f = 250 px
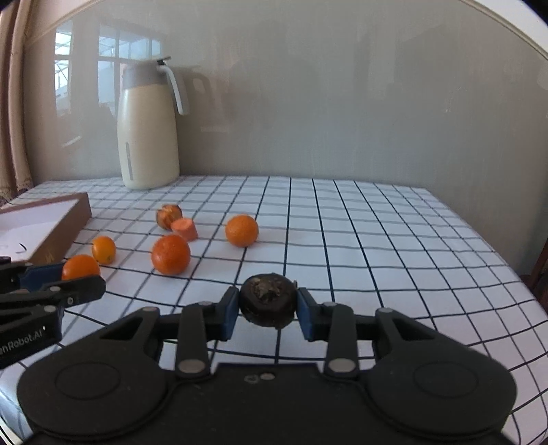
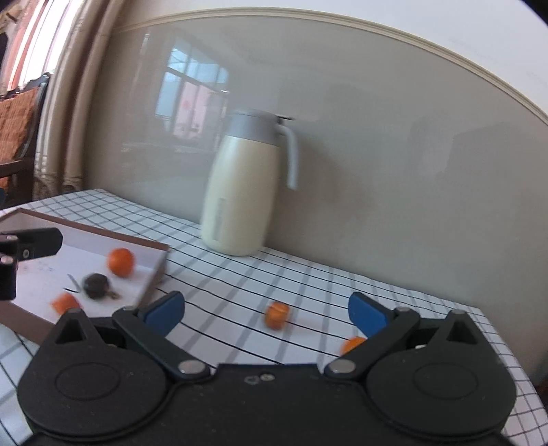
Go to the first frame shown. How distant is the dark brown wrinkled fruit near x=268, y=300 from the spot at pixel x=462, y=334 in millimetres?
192 mm
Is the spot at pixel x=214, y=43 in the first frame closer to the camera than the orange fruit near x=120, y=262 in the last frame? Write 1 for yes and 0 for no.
0
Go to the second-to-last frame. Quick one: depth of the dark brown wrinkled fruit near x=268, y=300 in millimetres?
131 mm
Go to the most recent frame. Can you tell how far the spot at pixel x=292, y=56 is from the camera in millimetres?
467 mm
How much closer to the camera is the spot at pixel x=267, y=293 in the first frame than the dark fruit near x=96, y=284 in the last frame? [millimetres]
122 mm
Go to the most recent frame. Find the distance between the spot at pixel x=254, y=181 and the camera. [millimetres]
444 mm
